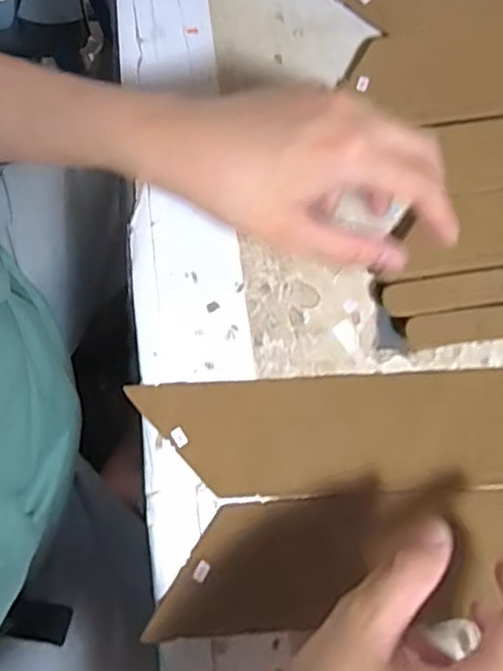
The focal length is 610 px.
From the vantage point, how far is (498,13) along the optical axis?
351 mm

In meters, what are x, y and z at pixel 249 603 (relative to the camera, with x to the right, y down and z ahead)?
(-0.007, 0.117, 0.344)

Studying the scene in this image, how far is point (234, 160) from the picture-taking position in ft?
0.807

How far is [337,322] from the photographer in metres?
0.352

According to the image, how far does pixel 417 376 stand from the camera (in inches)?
14.13

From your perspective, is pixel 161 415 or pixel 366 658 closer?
pixel 366 658

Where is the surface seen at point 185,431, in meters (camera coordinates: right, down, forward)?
(-0.037, 0.042, 0.335)

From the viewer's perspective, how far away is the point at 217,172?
0.818ft

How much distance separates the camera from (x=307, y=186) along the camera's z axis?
0.250 metres

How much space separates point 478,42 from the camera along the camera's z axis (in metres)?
0.351

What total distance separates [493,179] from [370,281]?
0.284 feet

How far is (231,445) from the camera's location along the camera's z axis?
340 millimetres

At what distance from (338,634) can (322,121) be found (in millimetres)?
191

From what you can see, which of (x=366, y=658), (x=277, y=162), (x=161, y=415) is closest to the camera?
(x=277, y=162)

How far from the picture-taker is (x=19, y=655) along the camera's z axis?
51.8 cm

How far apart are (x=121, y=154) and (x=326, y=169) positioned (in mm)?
88

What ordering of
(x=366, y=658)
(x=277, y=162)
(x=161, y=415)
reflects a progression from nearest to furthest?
(x=277, y=162), (x=366, y=658), (x=161, y=415)

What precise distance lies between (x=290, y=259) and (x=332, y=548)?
139mm

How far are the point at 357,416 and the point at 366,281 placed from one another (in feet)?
0.226

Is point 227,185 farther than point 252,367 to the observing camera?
No

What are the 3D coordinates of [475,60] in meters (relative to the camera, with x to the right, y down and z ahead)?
(0.128, -0.161, 0.350)

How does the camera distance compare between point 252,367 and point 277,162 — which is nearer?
point 277,162

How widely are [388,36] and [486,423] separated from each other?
8.44 inches
